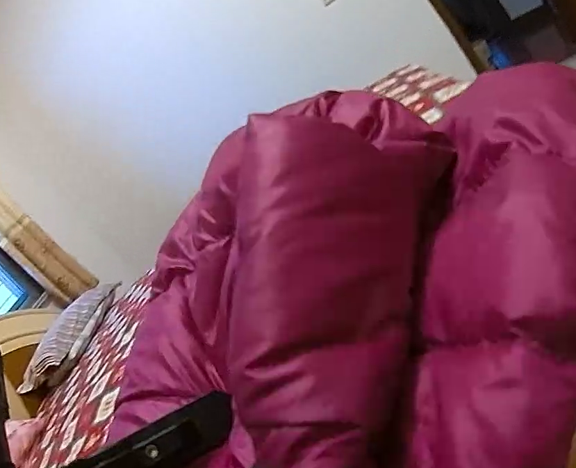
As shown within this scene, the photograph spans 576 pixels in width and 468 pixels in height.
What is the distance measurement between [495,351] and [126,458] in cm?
12.3

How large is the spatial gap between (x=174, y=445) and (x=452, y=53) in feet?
7.997

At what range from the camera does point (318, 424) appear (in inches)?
2.40

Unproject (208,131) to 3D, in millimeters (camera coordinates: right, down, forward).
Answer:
(-464, -587, 2364)

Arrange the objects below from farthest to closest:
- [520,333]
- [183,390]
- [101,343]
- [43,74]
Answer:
[43,74], [101,343], [183,390], [520,333]

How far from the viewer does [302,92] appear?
7.413ft

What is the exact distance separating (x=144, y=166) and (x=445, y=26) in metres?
1.860

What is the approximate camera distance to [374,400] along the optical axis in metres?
0.063

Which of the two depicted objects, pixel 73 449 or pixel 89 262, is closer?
pixel 73 449

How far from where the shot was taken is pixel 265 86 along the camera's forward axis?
226.0 cm

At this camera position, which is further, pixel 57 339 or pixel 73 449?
pixel 57 339

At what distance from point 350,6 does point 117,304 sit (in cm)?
184.8

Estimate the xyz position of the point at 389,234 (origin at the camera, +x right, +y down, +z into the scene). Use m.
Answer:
(0.018, 0.000, 0.074)

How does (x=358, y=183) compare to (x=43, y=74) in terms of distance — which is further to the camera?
(x=43, y=74)

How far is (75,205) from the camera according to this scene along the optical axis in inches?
99.61

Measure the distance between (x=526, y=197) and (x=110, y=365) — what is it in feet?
3.626

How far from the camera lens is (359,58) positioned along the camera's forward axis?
2169 millimetres

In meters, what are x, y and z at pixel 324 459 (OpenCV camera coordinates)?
(0.005, 0.034, 0.059)

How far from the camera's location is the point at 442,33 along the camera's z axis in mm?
2071

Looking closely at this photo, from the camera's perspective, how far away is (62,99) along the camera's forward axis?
228.2cm

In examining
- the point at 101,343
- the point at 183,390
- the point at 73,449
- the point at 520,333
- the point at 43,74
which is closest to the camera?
the point at 520,333

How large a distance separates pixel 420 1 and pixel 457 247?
2.417m

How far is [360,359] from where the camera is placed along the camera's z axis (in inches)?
2.59
